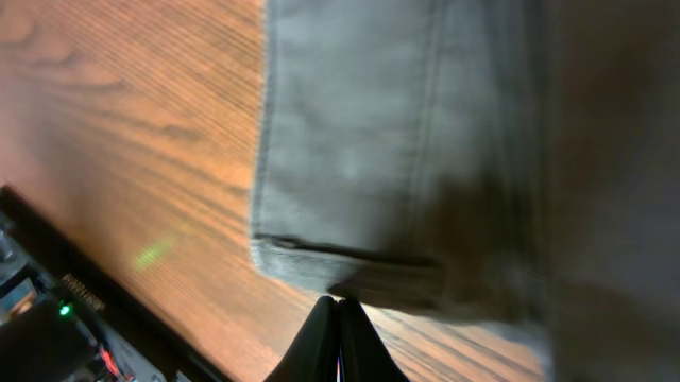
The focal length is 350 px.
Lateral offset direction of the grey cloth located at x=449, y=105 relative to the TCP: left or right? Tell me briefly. Right, I think.
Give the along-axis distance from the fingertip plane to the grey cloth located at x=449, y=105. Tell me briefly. 0.011m more.
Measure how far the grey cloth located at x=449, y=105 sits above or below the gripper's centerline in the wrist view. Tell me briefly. Estimate: 0.055m up.
